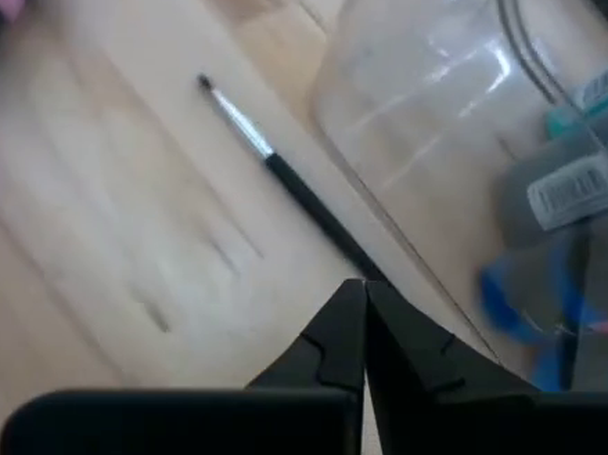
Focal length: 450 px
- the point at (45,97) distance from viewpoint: 0.14 m
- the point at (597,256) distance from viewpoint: 0.12 m
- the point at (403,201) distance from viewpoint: 0.17 m
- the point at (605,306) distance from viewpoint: 0.12 m
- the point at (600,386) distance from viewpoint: 0.13 m
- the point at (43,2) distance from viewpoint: 0.15 m
